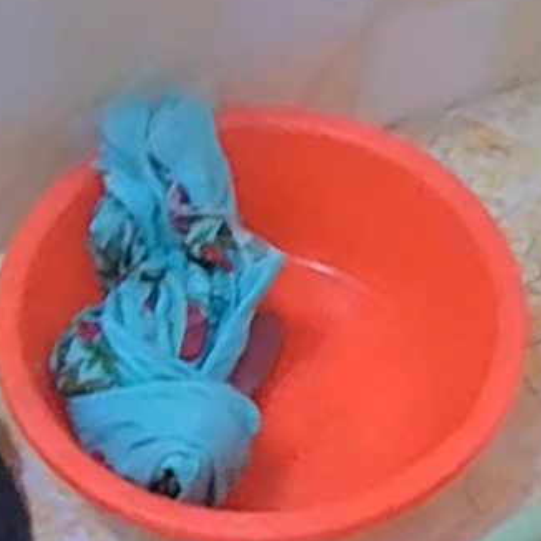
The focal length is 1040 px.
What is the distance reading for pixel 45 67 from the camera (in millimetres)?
873

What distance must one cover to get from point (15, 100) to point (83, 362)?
0.24 meters

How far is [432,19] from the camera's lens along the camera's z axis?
101.3 centimetres

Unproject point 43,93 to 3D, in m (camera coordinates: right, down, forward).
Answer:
(-0.192, -0.149, 0.891)

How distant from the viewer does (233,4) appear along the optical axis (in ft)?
3.03

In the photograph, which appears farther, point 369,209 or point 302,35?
point 302,35

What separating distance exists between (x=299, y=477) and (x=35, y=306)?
0.846 ft

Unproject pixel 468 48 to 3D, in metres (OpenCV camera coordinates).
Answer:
(0.195, -0.218, 1.057)

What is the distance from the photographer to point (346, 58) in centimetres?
101.7

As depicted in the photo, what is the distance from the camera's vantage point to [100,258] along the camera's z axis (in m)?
0.86

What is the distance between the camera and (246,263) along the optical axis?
82.6cm

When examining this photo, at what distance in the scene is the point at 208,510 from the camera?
71.7 centimetres

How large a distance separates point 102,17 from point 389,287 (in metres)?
0.32

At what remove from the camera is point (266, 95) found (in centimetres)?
101.4

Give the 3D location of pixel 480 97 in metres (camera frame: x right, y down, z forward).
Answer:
(0.216, -0.178, 1.100)

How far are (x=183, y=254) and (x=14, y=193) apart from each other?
19.0cm

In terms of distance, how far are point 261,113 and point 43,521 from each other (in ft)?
1.24

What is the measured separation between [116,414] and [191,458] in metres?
0.09

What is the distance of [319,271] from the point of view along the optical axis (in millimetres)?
881

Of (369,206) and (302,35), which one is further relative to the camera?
(302,35)
